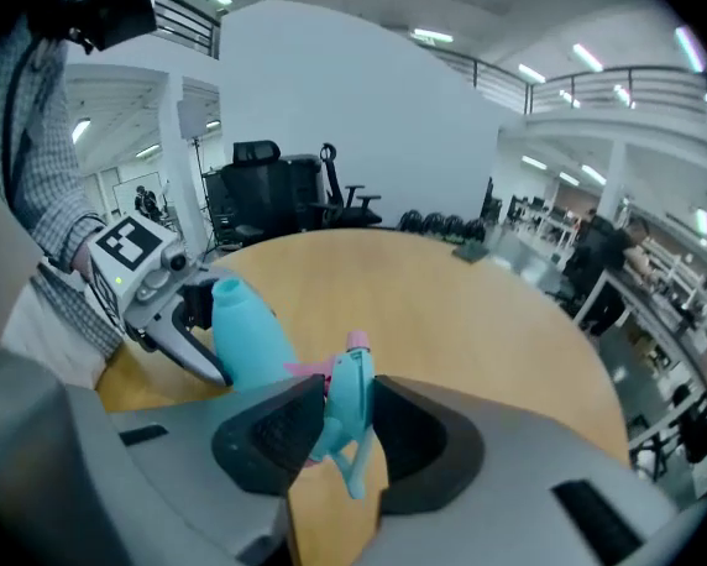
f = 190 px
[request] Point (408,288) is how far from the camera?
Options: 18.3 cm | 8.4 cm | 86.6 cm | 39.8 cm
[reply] 39.8 cm
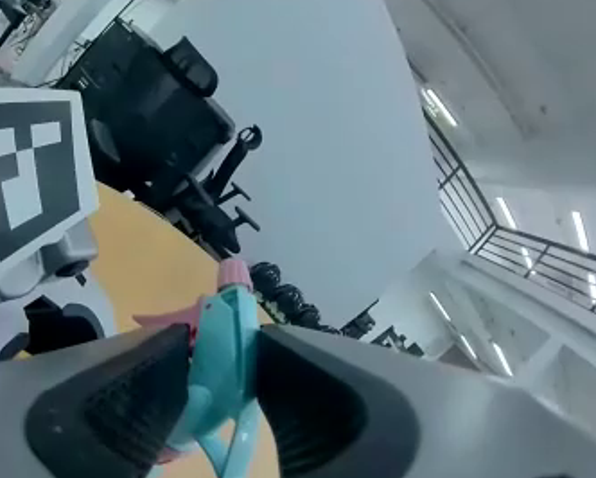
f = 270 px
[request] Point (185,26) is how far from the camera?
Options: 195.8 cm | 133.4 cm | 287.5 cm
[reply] 195.8 cm
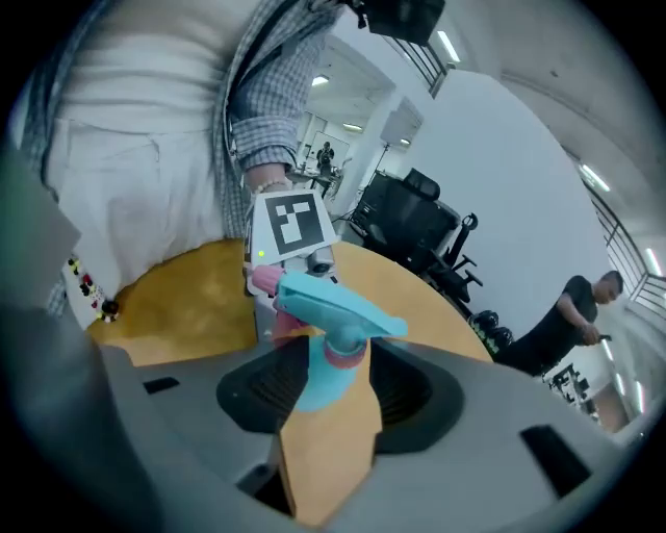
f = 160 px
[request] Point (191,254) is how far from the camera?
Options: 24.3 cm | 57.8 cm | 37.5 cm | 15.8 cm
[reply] 24.3 cm
